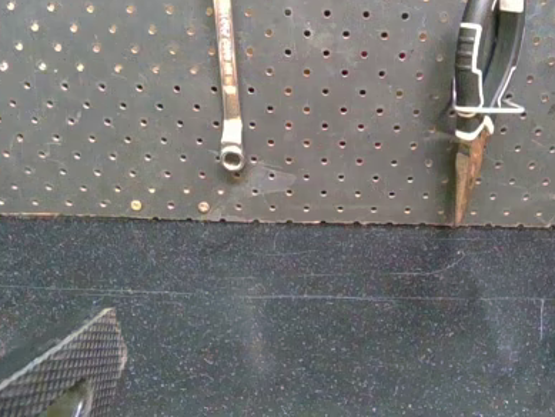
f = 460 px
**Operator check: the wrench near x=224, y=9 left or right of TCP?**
Left.

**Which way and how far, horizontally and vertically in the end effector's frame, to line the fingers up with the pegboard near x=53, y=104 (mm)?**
215mm left / 37mm down.

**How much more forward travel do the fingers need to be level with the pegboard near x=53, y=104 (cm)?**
Roughly 22.8cm.

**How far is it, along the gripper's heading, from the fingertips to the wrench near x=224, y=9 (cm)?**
Roughly 22.7cm.

